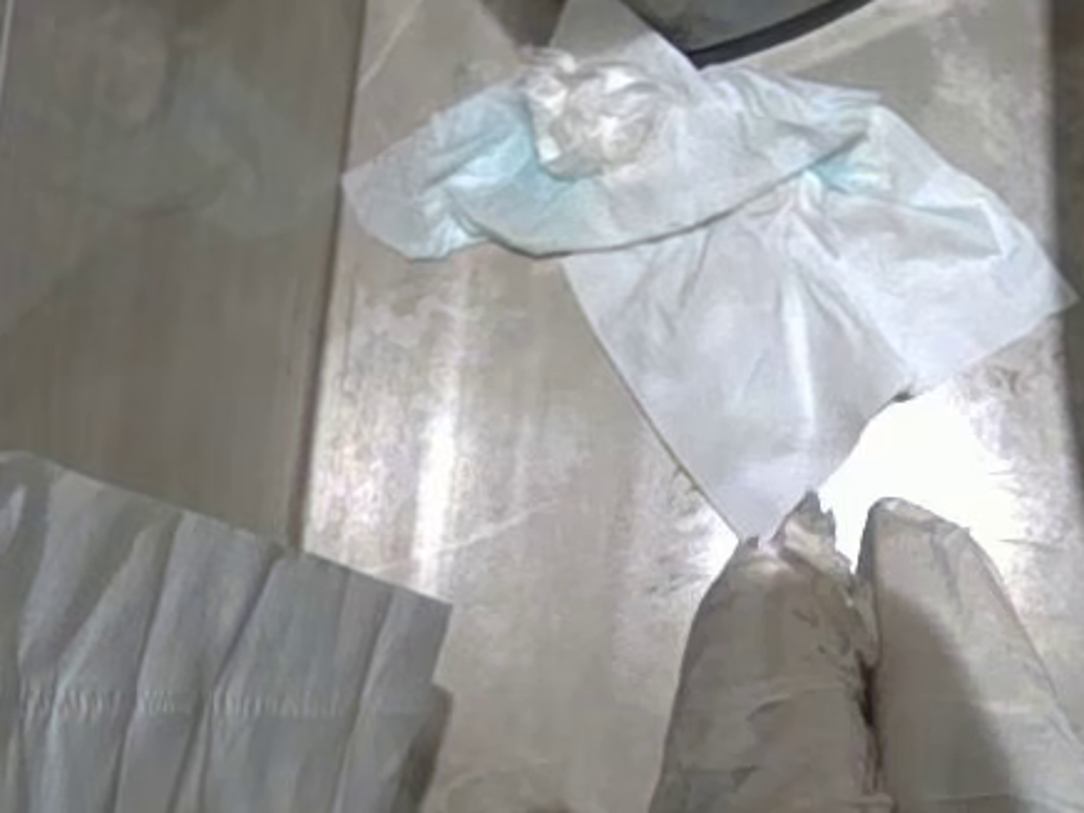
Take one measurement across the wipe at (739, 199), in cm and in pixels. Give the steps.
Physical span: about 13.5 cm
Opposite edges: (612, 358), (831, 87)
Span in the image = sqrt((831 - 612)^2 + (358 - 87)^2) = 348 px
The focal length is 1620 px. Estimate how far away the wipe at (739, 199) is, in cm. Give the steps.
Distance from the camera = focal length * physical span / span in the image = 1620 * 13.5 / 348 = 62.8 cm
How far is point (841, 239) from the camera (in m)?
0.627
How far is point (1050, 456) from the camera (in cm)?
63.3
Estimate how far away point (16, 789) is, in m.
0.164
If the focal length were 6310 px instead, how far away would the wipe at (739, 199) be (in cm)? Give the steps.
Distance from the camera = focal length * physical span / span in the image = 6310 * 13.5 / 348 = 244.8 cm
